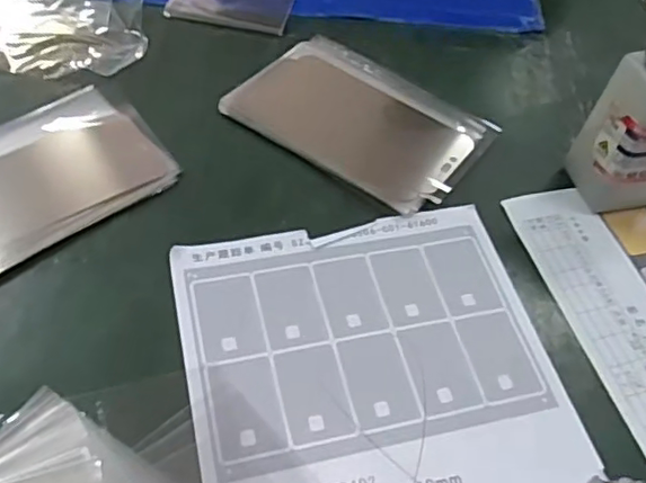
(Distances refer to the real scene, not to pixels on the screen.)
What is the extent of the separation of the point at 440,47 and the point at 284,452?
0.37m

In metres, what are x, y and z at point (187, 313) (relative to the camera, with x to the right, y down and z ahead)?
(-0.080, 0.043, 0.392)

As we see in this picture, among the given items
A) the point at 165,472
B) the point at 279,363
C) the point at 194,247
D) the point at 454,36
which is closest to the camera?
the point at 165,472

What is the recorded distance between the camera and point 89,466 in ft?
1.09

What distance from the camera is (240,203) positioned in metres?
0.44

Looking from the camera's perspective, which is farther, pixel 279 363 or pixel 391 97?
pixel 391 97

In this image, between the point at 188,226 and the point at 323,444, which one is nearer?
the point at 323,444

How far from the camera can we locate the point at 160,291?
0.40m

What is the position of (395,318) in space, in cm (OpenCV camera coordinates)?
(4.4, 4.7, 40.2)

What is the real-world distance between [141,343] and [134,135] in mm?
158

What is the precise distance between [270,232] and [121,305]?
0.342ft

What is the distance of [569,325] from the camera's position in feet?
1.34

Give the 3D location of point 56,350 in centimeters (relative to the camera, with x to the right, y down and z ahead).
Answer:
(-15.0, 6.2, 37.4)

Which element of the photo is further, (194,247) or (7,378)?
(194,247)

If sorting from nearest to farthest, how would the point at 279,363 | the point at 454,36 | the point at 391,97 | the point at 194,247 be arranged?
1. the point at 279,363
2. the point at 194,247
3. the point at 391,97
4. the point at 454,36

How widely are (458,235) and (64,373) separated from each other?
25.9cm

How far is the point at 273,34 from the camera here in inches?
22.00

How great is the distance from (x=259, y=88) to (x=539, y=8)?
282 mm

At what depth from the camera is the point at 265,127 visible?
0.49m

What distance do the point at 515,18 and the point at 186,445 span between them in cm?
46.7

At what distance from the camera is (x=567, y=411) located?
1.224 feet

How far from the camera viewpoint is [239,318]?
0.39 m

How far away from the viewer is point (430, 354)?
38.8 cm
